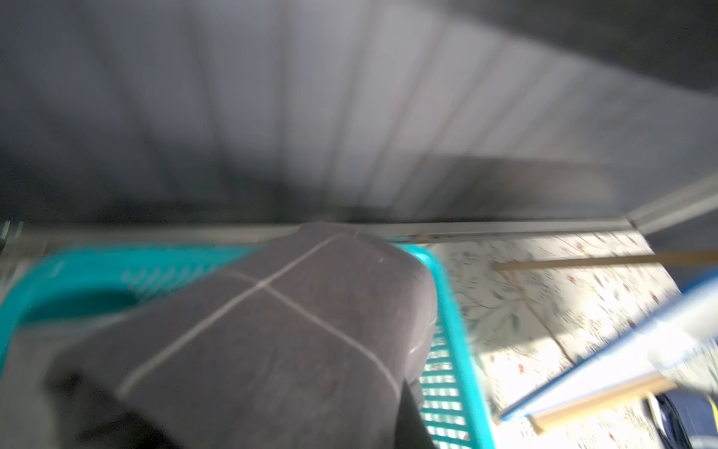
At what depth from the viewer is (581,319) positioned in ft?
1.410

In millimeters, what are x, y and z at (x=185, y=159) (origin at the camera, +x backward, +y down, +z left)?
(-246, -59, 169)

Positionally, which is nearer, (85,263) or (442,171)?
(85,263)

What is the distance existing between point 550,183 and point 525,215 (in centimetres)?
11.5

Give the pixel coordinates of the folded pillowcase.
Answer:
[271, 330]

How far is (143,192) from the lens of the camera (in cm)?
27.7

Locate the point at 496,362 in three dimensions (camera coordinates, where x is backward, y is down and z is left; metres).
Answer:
(-0.355, 0.183, -0.196)

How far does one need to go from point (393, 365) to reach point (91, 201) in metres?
0.364

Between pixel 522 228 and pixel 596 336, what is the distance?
201mm

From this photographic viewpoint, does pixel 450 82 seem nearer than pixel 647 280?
Yes

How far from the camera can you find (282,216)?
0.366 metres

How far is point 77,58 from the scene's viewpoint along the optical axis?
0.530 ft

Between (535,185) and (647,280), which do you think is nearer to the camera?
(535,185)

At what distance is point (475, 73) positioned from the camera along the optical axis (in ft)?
0.720

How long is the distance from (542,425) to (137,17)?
0.449 metres

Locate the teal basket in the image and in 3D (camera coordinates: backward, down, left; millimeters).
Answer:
[446, 292], at (-263, 67, -93)

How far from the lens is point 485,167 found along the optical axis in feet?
1.129

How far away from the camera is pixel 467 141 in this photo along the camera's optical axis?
0.292m

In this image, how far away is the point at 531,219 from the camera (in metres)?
0.535
